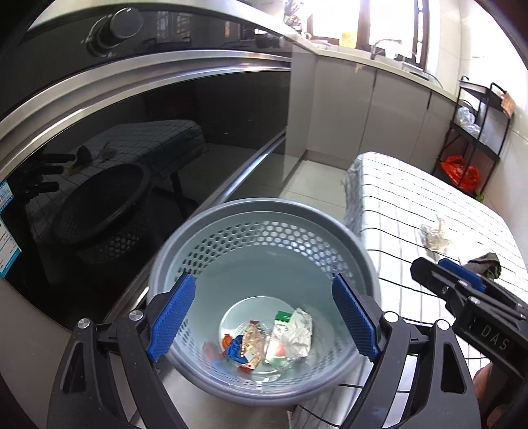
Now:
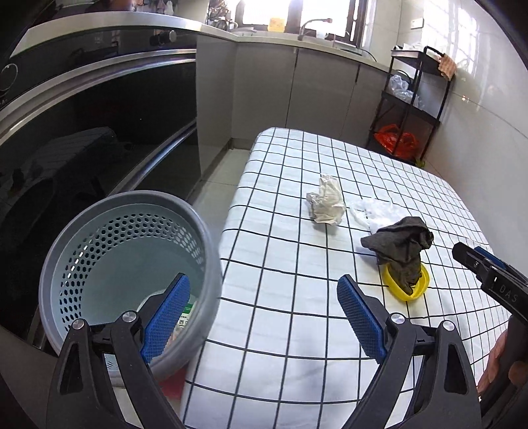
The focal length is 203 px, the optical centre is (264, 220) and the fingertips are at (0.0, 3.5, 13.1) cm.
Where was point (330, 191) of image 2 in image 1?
[443, 226]
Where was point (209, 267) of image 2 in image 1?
[375, 283]
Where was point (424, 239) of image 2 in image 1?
[496, 271]
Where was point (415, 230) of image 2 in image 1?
[493, 263]
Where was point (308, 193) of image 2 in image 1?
[422, 225]
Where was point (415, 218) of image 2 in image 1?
[494, 254]
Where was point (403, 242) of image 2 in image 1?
[484, 272]
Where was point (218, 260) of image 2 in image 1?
[377, 277]
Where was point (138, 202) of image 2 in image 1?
[278, 211]
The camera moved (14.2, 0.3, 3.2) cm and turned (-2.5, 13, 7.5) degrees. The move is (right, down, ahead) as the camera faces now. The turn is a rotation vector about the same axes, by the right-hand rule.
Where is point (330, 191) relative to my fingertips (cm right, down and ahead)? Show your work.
In image 1: (443, 226)
Lens distortion: too large to triangulate
Depth ≈ 25.9 cm
Right of the camera ≈ 8.8 cm
Down from the camera ≈ -3.9 cm
Offset = (right, down, depth) − fingertips = (8.8, -3.9, 25.9) − (0.0, 3.5, 13.1) = (8.8, -7.4, 12.8) cm
Between the fingers? no
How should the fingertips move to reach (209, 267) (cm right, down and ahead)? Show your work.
In image 1: (375, 283)
Lens distortion: too large to triangulate
Depth ≈ 19.3 cm
Right of the camera ≈ -5.4 cm
Down from the camera ≈ 4.7 cm
Offset = (right, down, depth) − fingertips = (-5.4, 4.7, 19.3) − (0.0, 3.5, 13.1) = (-5.4, 1.2, 6.2) cm
Between the fingers? no
